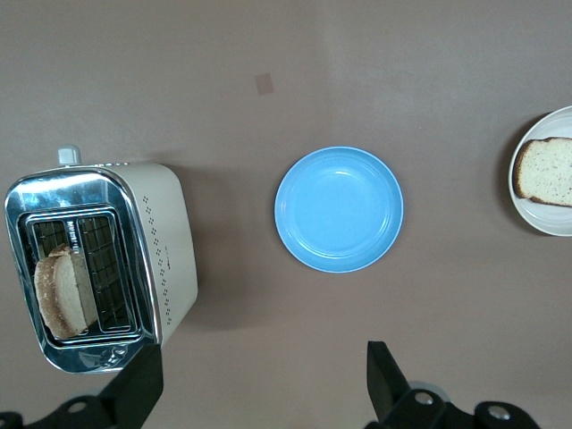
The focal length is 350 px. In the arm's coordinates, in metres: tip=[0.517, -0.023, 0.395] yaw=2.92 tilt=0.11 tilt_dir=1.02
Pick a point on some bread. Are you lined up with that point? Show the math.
Bread: at (68, 310)
Where the gripper would land: (291, 209)
Error right in the picture ≈ -0.239 m
Error up in the picture ≈ -0.073 m
Picture right, in the arm's axes = (cos(yaw), sin(yaw)) = (cos(2.92), sin(2.92)) = (-0.976, 0.220)
Picture up, in the arm's axes = (-sin(yaw), cos(yaw)) = (-0.220, -0.976)
Move = error right · picture right + error up · picture up = -0.239 · (-0.976, 0.220) + (-0.073) · (-0.220, -0.976) = (0.249, 0.019) m
New position = tip + move = (0.517, -0.023) + (0.249, 0.019) = (0.766, -0.004) m
Distance to move = √(0.249² + 0.019²) = 0.250 m
Lined up (within 0.02 m)? 0.250 ≥ 0.02, so no
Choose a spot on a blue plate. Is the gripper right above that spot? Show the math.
Blue plate: at (338, 209)
Where the gripper would land: (291, 209)
Error right in the picture ≈ 0.074 m
Error up in the picture ≈ -0.002 m
Picture right, in the arm's axes = (cos(yaw), sin(yaw)) = (cos(2.92), sin(2.92)) = (-0.976, 0.220)
Picture up, in the arm's axes = (-sin(yaw), cos(yaw)) = (-0.220, -0.976)
Move = error right · picture right + error up · picture up = 0.074 · (-0.976, 0.220) + (-0.002) · (-0.220, -0.976) = (-0.072, 0.018) m
New position = tip + move = (0.517, -0.023) + (-0.072, 0.018) = (0.445, -0.005) m
Distance to move = √((-0.072)² + 0.018²) = 0.074 m
Lined up (within 0.02 m)? 0.074 ≥ 0.02, so no
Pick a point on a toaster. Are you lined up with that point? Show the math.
Toaster: at (120, 214)
Where the gripper would land: (291, 209)
Error right in the picture ≈ -0.185 m
Error up in the picture ≈ 0.026 m
Picture right, in the arm's axes = (cos(yaw), sin(yaw)) = (cos(2.92), sin(2.92)) = (-0.976, 0.220)
Picture up, in the arm's axes = (-sin(yaw), cos(yaw)) = (-0.220, -0.976)
Move = error right · picture right + error up · picture up = -0.185 · (-0.976, 0.220) + 0.026 · (-0.220, -0.976) = (0.175, -0.066) m
New position = tip + move = (0.517, -0.023) + (0.175, -0.066) = (0.692, -0.089) m
Distance to move = √(0.175² + (-0.066)²) = 0.187 m
Lined up (within 0.02 m)? 0.187 ≥ 0.02, so no
